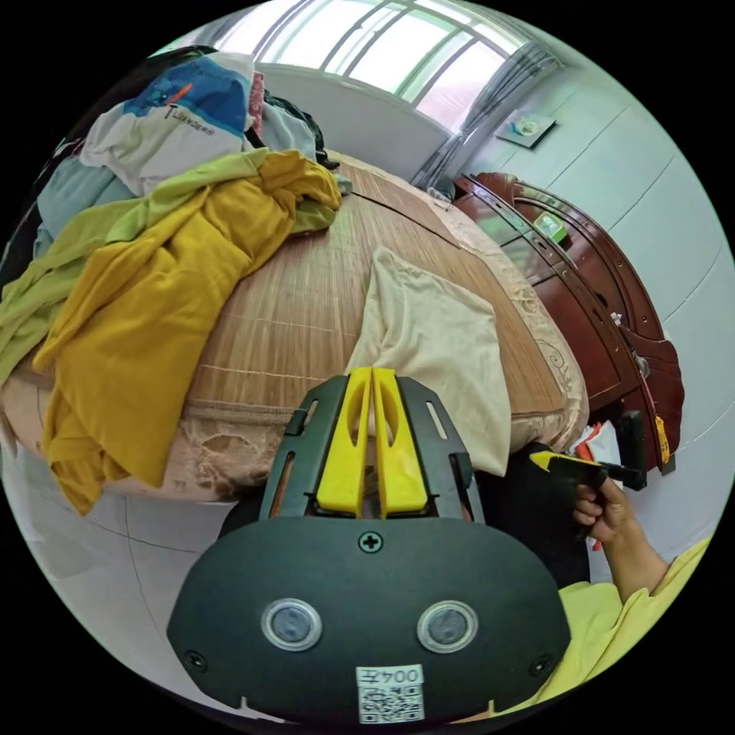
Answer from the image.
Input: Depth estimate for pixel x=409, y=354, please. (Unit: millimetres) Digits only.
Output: 366
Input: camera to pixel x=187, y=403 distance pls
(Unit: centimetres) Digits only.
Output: 20.5
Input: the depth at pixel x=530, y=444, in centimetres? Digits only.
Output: 57.2
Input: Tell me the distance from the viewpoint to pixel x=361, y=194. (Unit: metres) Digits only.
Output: 0.856
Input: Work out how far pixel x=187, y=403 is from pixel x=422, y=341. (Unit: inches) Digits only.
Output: 15.2
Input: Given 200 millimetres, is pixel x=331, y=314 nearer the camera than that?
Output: no
